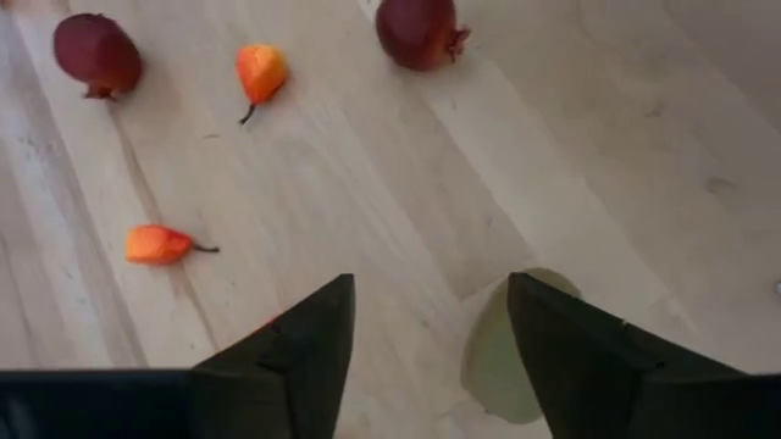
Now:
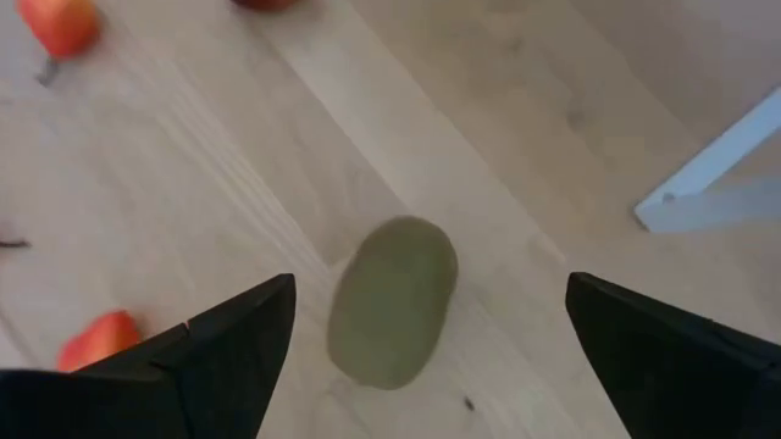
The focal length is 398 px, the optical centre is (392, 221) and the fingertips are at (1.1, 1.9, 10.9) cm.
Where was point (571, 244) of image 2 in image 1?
[703, 312]
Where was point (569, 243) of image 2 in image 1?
[701, 311]
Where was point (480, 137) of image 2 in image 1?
[613, 198]
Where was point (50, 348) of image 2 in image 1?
[229, 333]
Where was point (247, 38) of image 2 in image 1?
[402, 94]
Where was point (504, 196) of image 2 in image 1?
[634, 257]
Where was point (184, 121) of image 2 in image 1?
[346, 162]
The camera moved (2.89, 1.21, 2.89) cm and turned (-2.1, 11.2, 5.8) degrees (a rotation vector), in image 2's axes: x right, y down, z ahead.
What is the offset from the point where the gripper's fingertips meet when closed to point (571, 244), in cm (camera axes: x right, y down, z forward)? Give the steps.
Match in image 1: (703, 312)
Lens distortion: small, but the parallax is too slight for a reliable depth
Depth ≈ 19.7 cm
Right of the camera = (x − centre x) × depth / focal length = (571 − 392) × 19.7 / 398 = 8.9 cm
Down from the camera = (y − centre y) × depth / focal length = (244 − 221) × 19.7 / 398 = 1.1 cm
Offset = (right, down, depth) − fingertips = (8.9, 1.1, 19.7) − (1.1, 1.9, 10.9) = (7.8, -0.8, 8.8) cm
Would the fingertips close on that exact spot? no
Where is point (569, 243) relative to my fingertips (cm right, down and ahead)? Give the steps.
Match in image 1: (701, 311)
Lens distortion: small, but the parallax is too slight for a reliable depth
Depth ≈ 19.7 cm
Right of the camera = (x − centre x) × depth / focal length = (569 − 392) × 19.7 / 398 = 8.8 cm
Down from the camera = (y − centre y) × depth / focal length = (243 − 221) × 19.7 / 398 = 1.1 cm
Offset = (right, down, depth) − fingertips = (8.8, 1.1, 19.7) − (1.1, 1.9, 10.9) = (7.7, -0.8, 8.8) cm
Would the fingertips close on that exact spot? no
